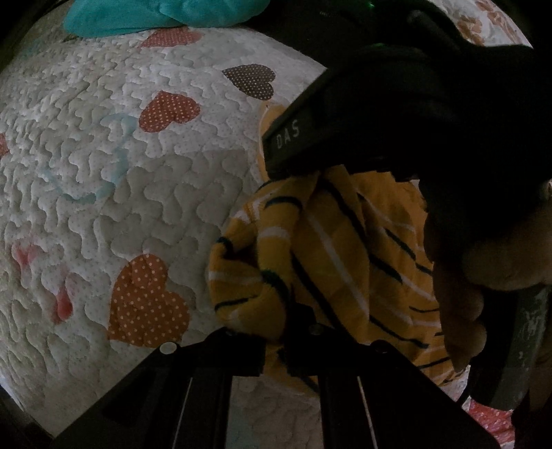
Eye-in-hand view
1. Depth of the spot at pixel (338, 270) from the viewer?
about 99 mm
2. depth of the spot at pixel (258, 402)
about 110 mm
3. Camera distance of the spot at pixel (305, 179)?
about 94 mm
